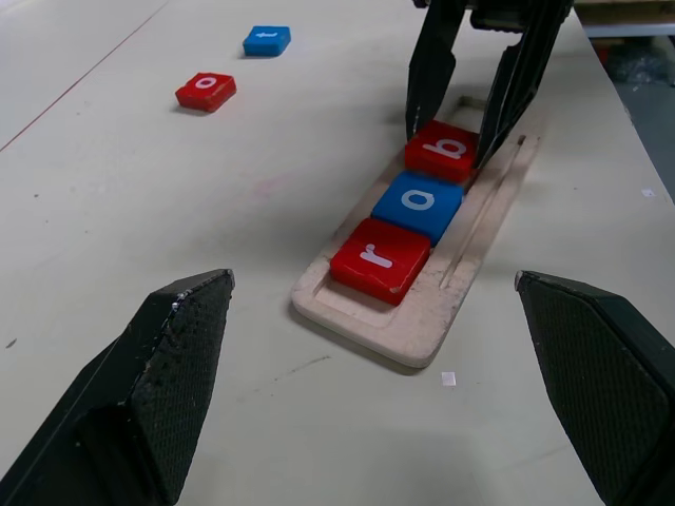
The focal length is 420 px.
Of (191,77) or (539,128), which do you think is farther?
(191,77)

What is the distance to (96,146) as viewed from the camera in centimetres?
27.4

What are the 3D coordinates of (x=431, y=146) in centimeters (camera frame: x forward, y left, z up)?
(19.7, -4.4, 5.0)

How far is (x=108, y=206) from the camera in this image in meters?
0.232

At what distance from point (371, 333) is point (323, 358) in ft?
0.068

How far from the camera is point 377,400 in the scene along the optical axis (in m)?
0.143

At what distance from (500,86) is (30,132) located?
1.027 ft

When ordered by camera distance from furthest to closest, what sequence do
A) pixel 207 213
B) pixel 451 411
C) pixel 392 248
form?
pixel 207 213
pixel 392 248
pixel 451 411

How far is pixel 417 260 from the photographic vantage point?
16.4cm

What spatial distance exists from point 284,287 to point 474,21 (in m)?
0.153

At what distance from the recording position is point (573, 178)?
0.665ft

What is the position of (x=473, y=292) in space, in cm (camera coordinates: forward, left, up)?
(16.8, -5.4, -1.6)

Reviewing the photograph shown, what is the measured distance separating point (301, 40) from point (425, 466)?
1.080 ft

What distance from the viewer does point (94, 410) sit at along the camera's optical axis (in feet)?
0.185

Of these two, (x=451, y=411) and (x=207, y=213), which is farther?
(x=207, y=213)

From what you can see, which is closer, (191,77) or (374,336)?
(374,336)

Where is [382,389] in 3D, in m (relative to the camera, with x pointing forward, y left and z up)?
(0.146, -0.016, -0.048)

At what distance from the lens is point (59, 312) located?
0.616 feet

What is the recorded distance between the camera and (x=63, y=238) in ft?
0.719

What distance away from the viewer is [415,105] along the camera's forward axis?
0.705 ft

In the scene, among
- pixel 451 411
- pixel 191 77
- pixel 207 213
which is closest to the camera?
pixel 451 411

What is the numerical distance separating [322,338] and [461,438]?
0.197 feet

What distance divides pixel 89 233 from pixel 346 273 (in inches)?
5.73
